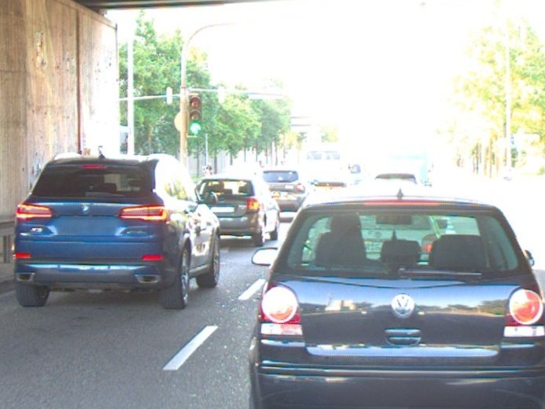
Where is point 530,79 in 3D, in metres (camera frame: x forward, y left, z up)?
(78.49, -16.12, 7.41)

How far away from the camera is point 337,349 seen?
20.2 ft

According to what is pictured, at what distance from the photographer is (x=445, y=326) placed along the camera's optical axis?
6044 mm

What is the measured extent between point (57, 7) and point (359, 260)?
64.8ft

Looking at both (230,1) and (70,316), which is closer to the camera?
(70,316)

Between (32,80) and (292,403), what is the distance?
17.9 metres

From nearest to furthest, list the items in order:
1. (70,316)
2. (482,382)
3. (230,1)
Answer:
(482,382) → (70,316) → (230,1)

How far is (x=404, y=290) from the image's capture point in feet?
19.8

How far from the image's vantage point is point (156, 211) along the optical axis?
553 inches

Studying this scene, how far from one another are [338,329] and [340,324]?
28 mm

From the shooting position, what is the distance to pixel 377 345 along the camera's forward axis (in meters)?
6.05

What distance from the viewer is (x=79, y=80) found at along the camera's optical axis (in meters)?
26.7

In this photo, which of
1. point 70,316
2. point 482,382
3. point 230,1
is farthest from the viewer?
point 230,1

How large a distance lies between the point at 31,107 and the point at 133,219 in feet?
32.5

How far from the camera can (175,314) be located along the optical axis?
14375 mm

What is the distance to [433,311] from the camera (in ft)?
20.0

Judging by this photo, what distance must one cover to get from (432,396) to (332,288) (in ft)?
2.32

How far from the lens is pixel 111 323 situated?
13.7m

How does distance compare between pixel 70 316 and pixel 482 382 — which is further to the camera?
pixel 70 316

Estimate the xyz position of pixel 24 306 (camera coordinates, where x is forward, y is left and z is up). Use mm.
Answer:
(14625, 2814, -1106)

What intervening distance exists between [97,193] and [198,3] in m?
16.1

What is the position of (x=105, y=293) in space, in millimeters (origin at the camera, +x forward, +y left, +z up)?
(14527, 1888, -961)
